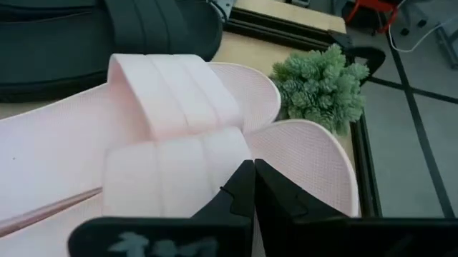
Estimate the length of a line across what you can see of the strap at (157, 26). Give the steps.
Real size ≈ 6.6 cm
Opposite edges: (113, 26), (185, 26)
Size in the image = 185 - 113 = 72 px
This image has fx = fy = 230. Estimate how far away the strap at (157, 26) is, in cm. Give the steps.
Depth = focal length × real size / size in the image = 230 × 6.6 / 72 = 21.1 cm
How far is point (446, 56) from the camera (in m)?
2.183
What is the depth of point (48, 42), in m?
0.220
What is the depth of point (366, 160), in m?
0.376
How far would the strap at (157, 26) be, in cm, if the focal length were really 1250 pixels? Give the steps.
Depth = focal length × real size / size in the image = 1250 × 6.6 / 72 = 114.6 cm
